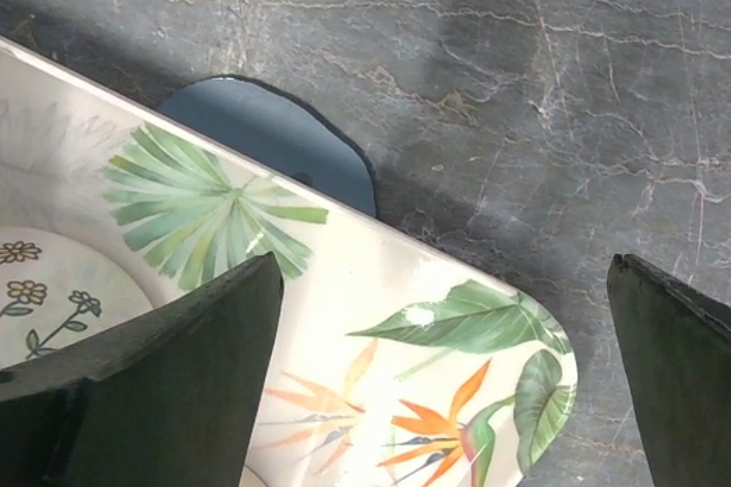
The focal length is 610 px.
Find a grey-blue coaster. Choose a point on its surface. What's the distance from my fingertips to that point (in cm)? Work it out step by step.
Where the fingertips would meet: pixel (442, 266), depth ~ 15.0 cm
Grey-blue coaster: pixel (232, 109), depth ~ 19.1 cm
Forward = object depth - fingertip depth = 19.1 - 15.0 = 4.1 cm
Right of the fingertips ~ -6.7 cm
Down from the fingertips ~ -4.5 cm
Distance = sqrt(forward**2 + right**2 + down**2) = sqrt(4.1**2 + (-6.7)**2 + (-4.5)**2) = 9.1 cm
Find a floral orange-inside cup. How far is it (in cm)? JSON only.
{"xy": [10, 293], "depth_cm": 16.7}
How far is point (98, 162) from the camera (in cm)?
19.5
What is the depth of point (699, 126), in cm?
18.9
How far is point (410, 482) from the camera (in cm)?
25.0
